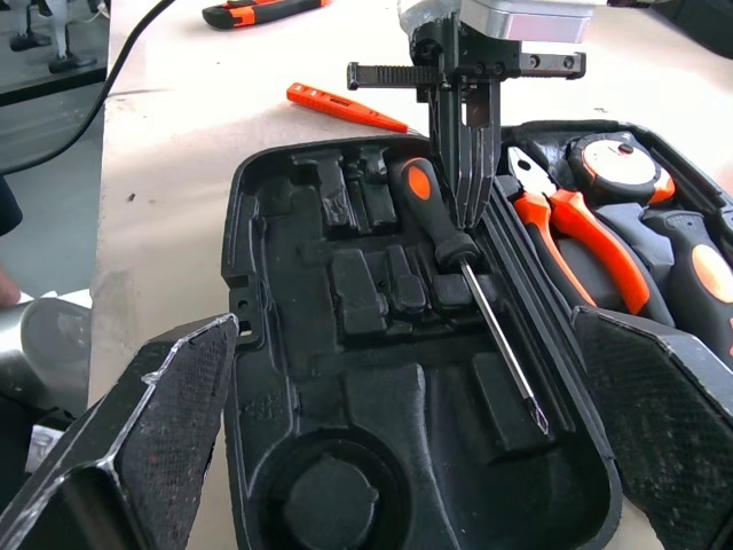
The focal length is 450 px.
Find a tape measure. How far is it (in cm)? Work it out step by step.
Position in the image: (614, 169)
Edge pixels: (572, 169), (663, 169)
Size in the image = 663 − 572 = 91 px
Actual size ≈ 5.4 cm
Depth = focal length × actual size ÷ size in the image = 450 × 5.4 ÷ 91 = 26.7 cm
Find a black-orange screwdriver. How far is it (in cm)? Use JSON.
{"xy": [414, 177], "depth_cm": 26.4}
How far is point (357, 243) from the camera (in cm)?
25.3
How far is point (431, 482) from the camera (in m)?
0.16
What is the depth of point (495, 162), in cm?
22.9
